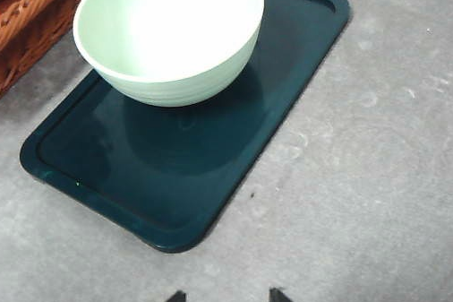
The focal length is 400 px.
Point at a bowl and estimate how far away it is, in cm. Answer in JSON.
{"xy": [169, 49], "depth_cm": 33.3}
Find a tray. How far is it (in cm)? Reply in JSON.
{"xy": [159, 170], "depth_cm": 29.4}
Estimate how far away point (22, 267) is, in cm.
27.5
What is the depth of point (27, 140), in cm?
31.6
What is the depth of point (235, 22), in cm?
30.9
